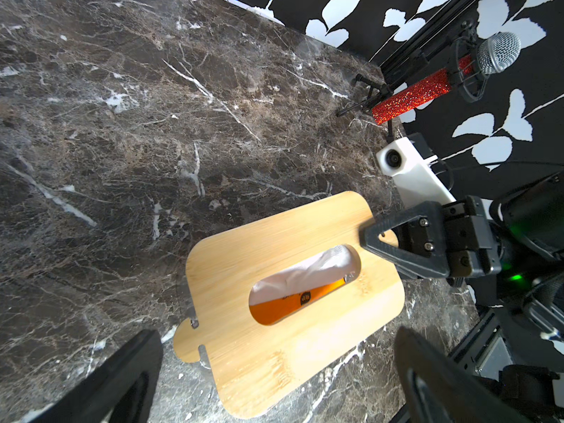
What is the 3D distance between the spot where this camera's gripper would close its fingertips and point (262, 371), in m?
0.077

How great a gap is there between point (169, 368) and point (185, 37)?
1.361 feet

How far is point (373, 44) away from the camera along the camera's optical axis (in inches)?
27.19

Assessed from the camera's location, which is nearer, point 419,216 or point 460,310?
point 419,216

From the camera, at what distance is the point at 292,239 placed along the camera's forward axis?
0.617ft

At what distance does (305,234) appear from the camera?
19.4 cm

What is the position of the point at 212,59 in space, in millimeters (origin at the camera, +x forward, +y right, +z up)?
(374, -112, 230)

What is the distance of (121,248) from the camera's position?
0.772 ft

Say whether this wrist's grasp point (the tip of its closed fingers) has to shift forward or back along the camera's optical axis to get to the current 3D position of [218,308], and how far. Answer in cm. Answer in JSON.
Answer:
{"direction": "forward", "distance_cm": 5.9}

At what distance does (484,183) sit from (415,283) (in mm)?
360

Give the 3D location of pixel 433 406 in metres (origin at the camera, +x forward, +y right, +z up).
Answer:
(0.082, 0.051, -0.062)

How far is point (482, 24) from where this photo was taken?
59.9 cm

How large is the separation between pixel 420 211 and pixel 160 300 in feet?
0.878

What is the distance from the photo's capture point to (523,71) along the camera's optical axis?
21.73 inches

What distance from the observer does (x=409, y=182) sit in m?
0.262

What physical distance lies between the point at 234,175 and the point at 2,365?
0.856 feet

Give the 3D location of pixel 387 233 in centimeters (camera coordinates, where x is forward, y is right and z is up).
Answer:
(22.6, 10.0, -1.9)

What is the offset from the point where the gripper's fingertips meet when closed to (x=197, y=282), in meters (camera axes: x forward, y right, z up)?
(0.059, -0.054, 0.005)

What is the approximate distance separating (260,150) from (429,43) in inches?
26.62

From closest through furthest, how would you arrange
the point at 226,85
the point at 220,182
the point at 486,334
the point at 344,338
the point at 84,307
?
the point at 344,338, the point at 84,307, the point at 220,182, the point at 226,85, the point at 486,334

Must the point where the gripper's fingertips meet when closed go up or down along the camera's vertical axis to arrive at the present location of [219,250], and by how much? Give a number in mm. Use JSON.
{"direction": "up", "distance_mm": 23}

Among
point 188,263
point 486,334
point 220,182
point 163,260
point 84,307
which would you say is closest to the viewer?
point 188,263

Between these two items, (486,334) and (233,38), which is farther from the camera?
(486,334)

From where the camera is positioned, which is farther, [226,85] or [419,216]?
[226,85]

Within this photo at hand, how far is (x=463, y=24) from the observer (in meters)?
0.402

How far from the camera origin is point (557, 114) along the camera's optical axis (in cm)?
52.0

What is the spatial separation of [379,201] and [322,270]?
0.365m
